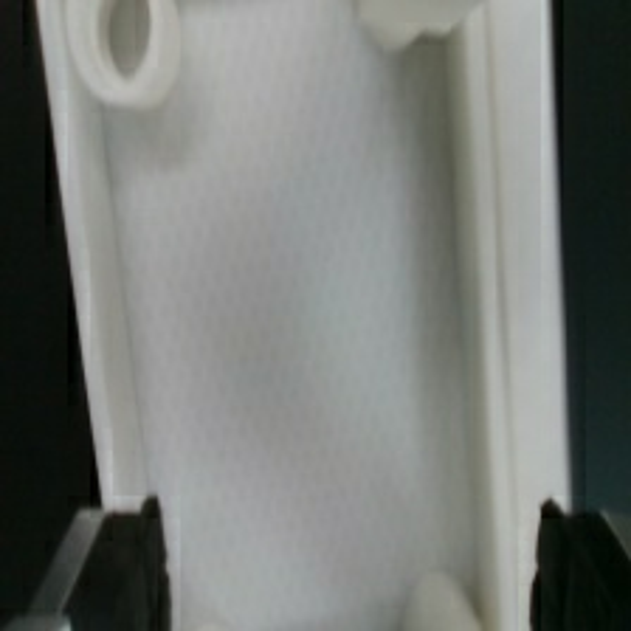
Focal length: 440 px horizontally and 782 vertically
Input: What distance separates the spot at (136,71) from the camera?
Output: 6.4 in
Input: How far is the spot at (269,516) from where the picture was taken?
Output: 7.7 in
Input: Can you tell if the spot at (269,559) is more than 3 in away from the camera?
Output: Yes
